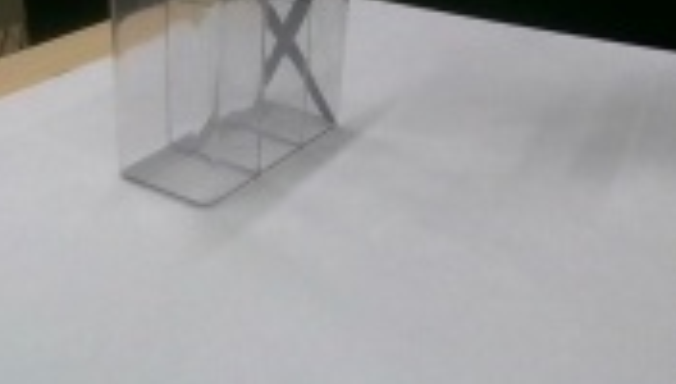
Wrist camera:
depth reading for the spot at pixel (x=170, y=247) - 34.6 centimeters
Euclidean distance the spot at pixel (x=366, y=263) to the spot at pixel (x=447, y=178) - 9.3 centimeters
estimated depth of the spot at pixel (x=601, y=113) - 51.2 centimeters
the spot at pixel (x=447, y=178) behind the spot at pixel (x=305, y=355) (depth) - 13.1 centimeters
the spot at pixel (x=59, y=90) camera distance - 49.2 centimeters
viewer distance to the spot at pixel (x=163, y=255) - 33.9 centimeters
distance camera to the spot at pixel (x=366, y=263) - 35.0 centimeters
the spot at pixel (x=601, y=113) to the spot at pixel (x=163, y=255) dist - 29.0 centimeters
